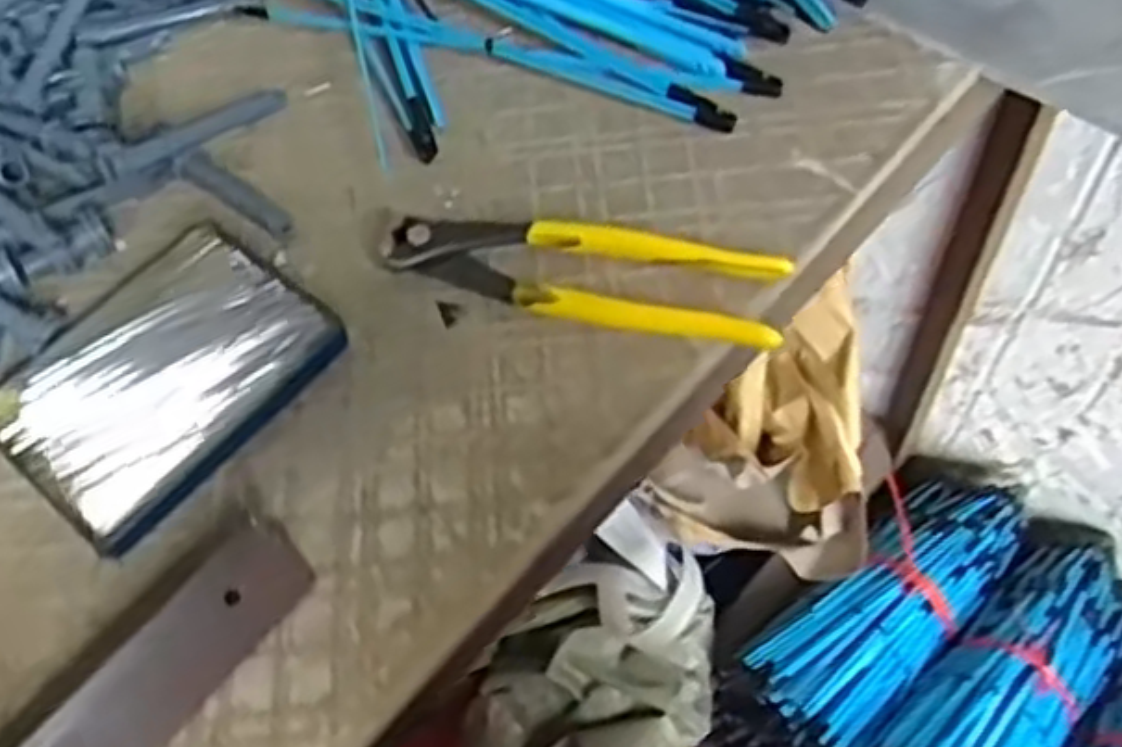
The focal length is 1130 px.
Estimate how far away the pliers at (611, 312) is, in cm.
47.1
